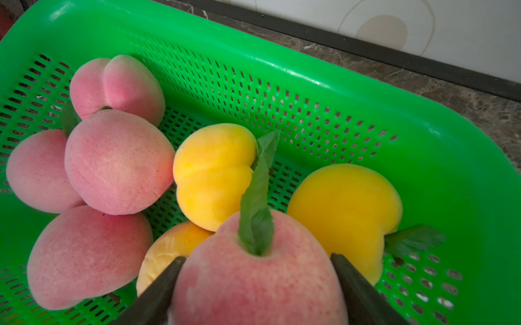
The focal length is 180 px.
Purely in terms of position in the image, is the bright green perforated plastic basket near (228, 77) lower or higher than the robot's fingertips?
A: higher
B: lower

A

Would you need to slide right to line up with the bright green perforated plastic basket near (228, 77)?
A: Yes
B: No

B

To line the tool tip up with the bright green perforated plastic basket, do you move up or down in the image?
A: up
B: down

A

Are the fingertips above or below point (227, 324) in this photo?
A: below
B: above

B

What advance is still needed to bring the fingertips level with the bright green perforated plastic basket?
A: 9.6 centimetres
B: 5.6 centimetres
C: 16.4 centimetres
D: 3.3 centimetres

A

